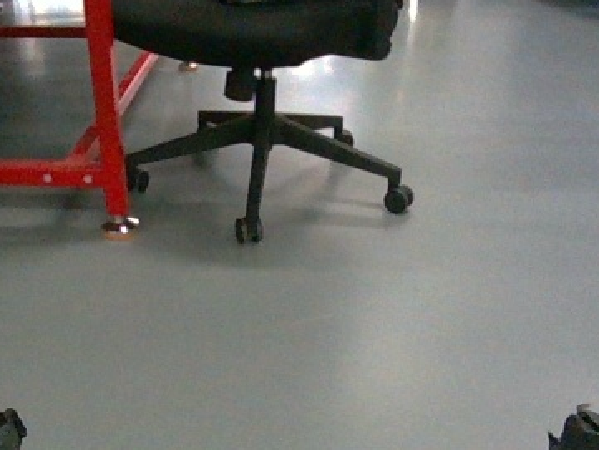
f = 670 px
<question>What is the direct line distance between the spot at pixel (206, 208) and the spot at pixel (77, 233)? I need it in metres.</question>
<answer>0.3 meters</answer>
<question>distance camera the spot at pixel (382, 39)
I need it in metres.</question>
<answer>1.3 meters</answer>
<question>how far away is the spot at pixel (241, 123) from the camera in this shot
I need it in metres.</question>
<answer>1.5 meters</answer>
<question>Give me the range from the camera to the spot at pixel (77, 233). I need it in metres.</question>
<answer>1.4 meters</answer>
